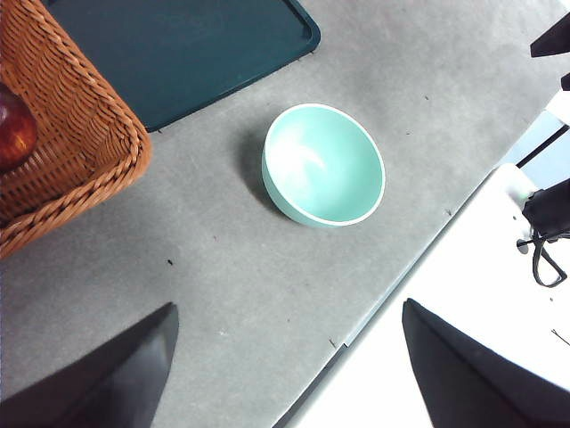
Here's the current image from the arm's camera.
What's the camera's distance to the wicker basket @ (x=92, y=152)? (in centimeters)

32.1 centimeters.

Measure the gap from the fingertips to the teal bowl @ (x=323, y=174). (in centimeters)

31.2 centimeters.

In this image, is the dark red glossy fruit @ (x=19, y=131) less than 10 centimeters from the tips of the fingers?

No.

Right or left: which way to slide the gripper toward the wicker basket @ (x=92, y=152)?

Left.

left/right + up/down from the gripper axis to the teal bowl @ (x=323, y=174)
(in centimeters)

Right 3.2 centimeters, down 3.8 centimeters.

